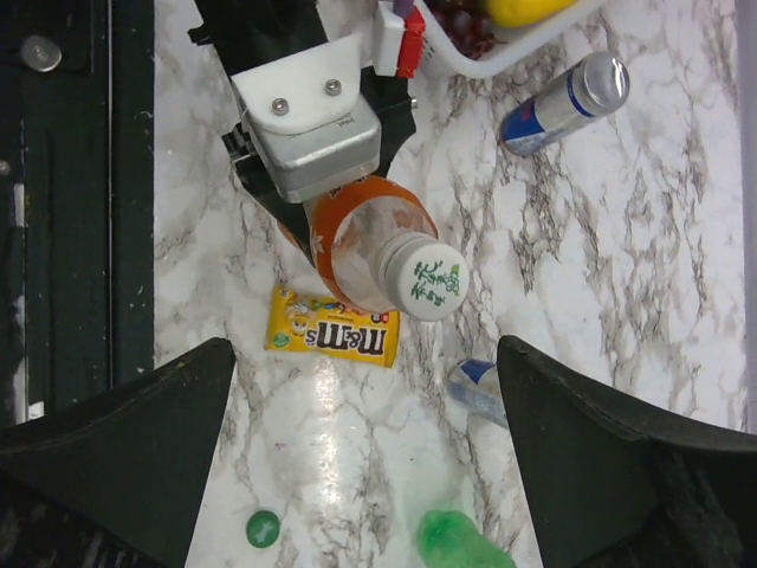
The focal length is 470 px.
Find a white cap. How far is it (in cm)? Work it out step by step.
Position in the image: (421, 272)
Opposite edges: (403, 312), (438, 242)
Span in the image = sqrt((438 - 403)**2 + (312 - 242)**2) = 78 px
Real span ~ 3.0 cm
Depth = focal length * real span / span in the image = 470 * 3.0 / 78 = 18.1 cm
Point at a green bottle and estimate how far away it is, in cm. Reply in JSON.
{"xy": [451, 543], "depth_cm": 42.0}
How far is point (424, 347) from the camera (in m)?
0.48
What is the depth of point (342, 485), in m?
0.45
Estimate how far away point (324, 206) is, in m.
0.23
